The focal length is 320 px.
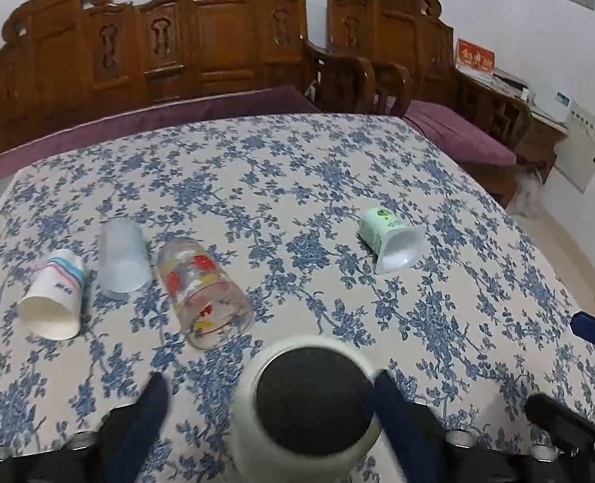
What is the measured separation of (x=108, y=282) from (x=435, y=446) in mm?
336

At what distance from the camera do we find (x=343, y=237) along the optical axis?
16.12 inches

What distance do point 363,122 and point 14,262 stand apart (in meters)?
0.781

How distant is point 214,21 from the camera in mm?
1051

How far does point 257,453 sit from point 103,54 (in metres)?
1.443

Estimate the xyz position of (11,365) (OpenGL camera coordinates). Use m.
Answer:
(-0.315, -0.122, -0.222)

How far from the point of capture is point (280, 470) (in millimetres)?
106

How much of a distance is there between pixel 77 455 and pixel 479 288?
435 mm

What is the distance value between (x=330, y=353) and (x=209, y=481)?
0.163 meters

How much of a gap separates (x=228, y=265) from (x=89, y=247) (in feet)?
0.653

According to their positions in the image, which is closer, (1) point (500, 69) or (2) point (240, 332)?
(2) point (240, 332)

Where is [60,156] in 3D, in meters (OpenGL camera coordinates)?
(-0.540, 0.227, -0.572)

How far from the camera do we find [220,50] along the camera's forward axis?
1.120 metres

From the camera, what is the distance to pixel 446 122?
116.3 centimetres

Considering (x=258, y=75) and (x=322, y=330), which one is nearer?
(x=322, y=330)

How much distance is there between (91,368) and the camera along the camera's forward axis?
0.243 metres

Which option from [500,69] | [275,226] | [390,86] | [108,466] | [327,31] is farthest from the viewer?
[500,69]

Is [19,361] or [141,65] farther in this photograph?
[141,65]

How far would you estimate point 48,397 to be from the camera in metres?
0.210

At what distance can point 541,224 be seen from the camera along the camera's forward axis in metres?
1.589

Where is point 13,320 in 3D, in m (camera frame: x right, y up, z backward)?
(-0.347, -0.081, -0.264)

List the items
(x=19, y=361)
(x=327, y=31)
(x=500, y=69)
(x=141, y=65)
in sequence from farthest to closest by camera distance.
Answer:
(x=500, y=69) > (x=327, y=31) > (x=141, y=65) > (x=19, y=361)

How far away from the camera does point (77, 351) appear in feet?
0.832
